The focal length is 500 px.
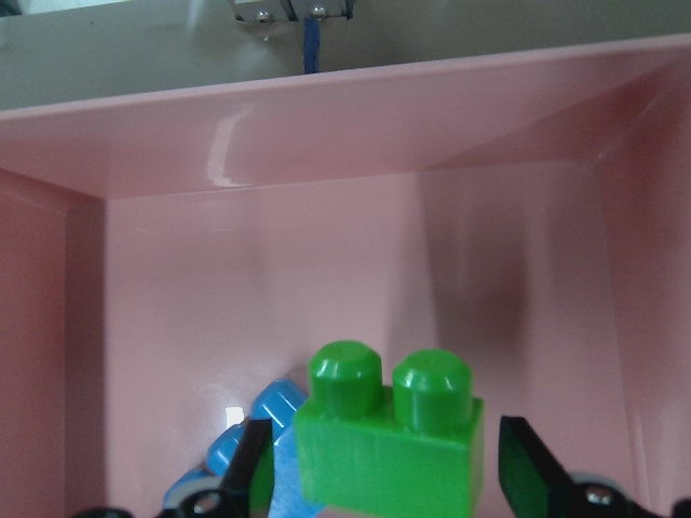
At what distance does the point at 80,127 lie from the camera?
0.678 ft

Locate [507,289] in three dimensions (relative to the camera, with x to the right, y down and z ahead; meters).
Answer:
(0.085, 0.016, 0.265)

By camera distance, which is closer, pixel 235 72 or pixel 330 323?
pixel 330 323

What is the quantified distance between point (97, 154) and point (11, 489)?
17.3 cm

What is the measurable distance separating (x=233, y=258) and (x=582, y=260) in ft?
0.62

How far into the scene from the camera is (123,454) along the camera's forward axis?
0.28 meters

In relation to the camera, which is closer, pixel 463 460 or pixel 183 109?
pixel 463 460

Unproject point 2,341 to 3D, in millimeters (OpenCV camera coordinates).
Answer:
(-174, 42, 253)

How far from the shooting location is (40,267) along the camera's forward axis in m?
0.28

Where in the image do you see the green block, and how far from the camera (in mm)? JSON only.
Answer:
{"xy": [394, 437], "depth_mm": 143}

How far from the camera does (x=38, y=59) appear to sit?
0.32 metres

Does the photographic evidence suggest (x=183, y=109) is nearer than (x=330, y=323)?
Yes

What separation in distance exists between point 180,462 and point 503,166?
0.786 feet

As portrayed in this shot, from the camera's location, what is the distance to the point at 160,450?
0.28 metres

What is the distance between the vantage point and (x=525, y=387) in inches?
10.20

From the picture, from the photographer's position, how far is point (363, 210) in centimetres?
27.9

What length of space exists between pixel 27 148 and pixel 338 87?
0.14m

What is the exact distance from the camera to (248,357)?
0.28 m
